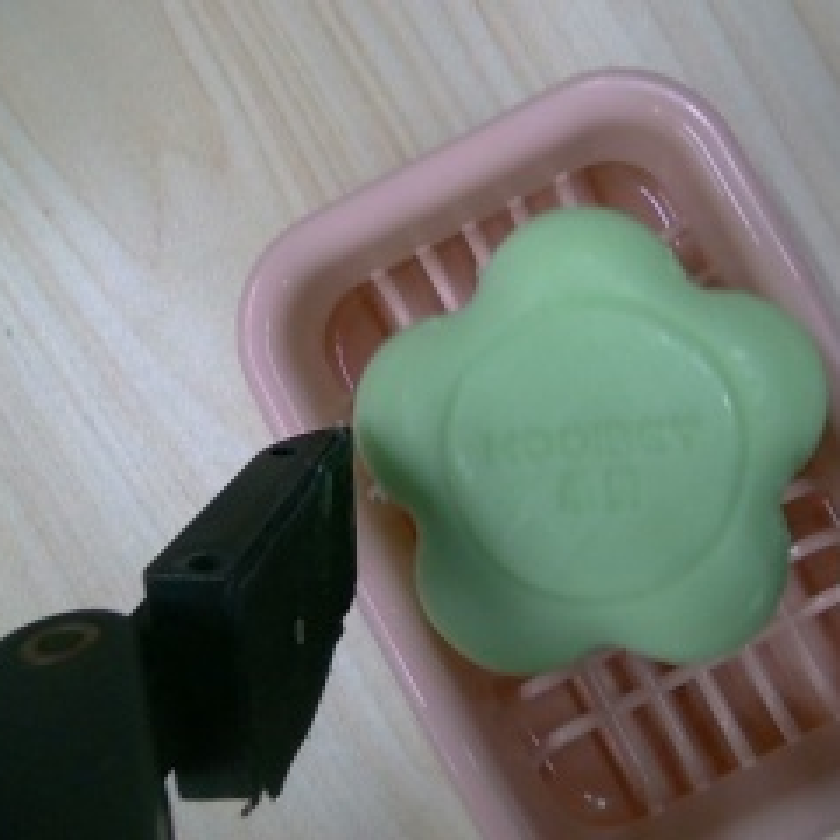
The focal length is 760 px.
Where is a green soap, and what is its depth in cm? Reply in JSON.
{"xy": [593, 414], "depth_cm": 9.6}
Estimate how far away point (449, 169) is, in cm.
11.8
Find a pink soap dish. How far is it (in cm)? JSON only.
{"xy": [757, 743], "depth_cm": 12.9}
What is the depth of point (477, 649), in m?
0.103
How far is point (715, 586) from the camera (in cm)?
9.7
